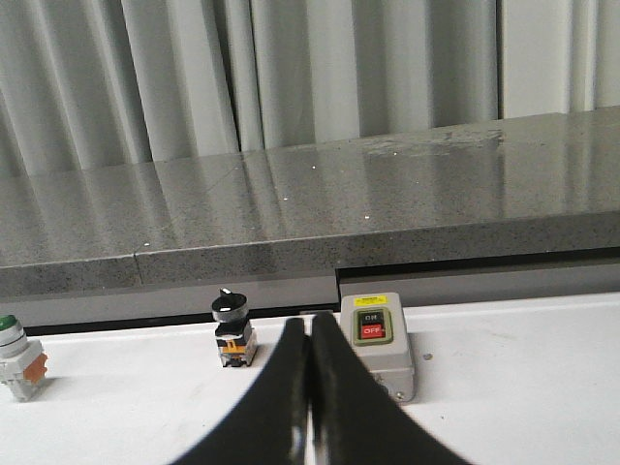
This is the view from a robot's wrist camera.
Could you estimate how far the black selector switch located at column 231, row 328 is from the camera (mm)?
454 millimetres
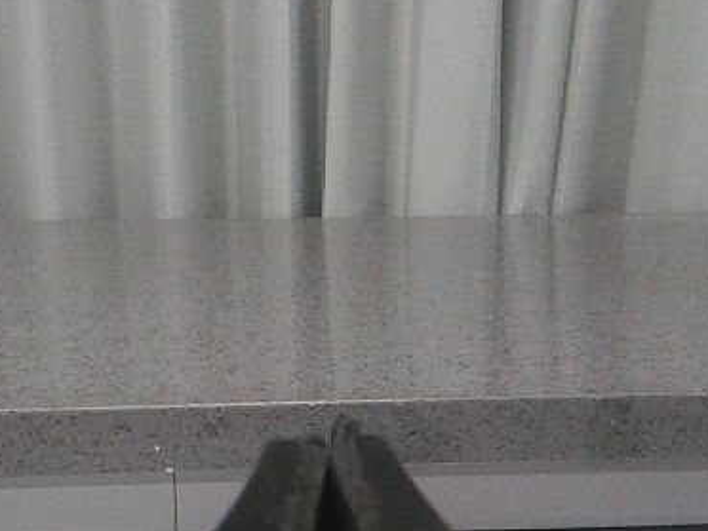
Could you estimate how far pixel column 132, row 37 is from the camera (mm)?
1087 millimetres
